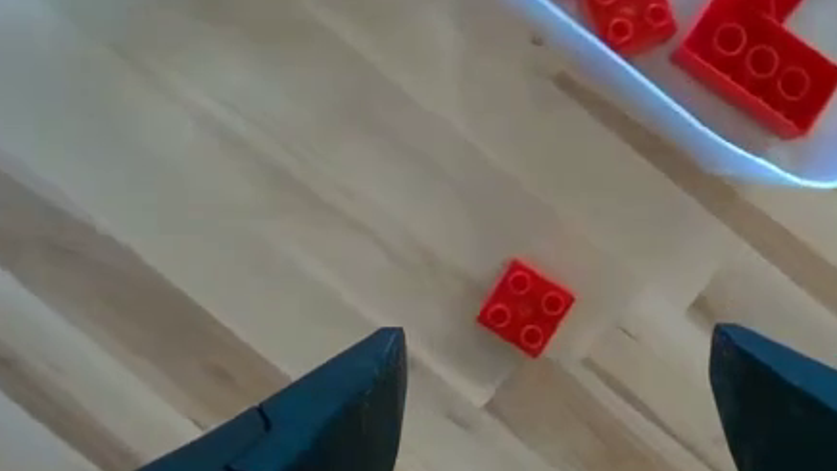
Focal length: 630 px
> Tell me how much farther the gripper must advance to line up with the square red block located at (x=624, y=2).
Approx. 0.180 m.
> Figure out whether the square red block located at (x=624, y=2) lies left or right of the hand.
Right, judging by the image.
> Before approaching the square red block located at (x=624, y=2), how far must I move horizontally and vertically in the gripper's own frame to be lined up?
Go 0.038 m right and 0.059 m up.
